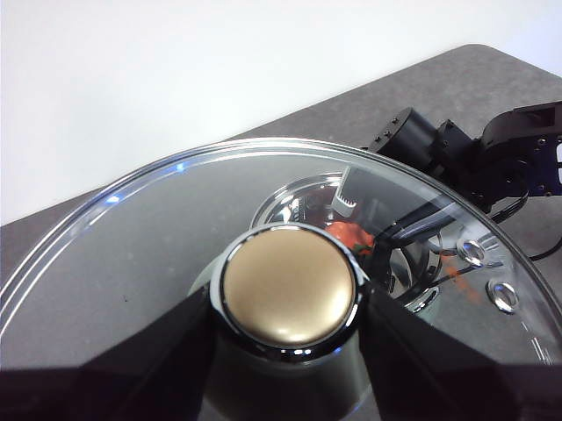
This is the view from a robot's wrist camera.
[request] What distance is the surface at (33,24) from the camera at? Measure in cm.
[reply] 58.9
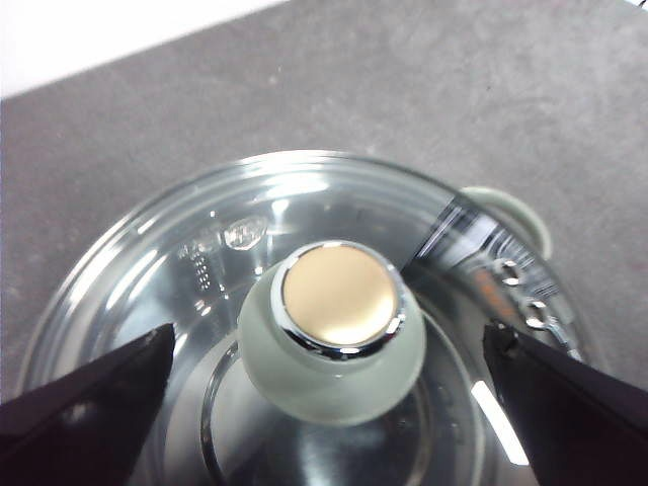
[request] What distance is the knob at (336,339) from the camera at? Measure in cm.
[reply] 15.2
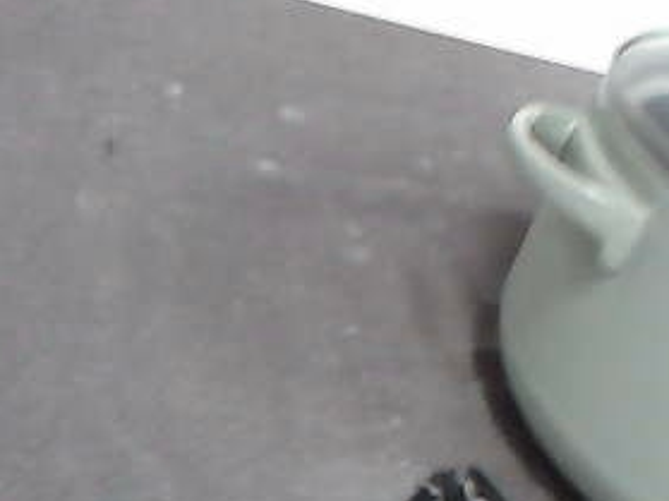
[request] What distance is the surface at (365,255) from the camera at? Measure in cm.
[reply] 52.3
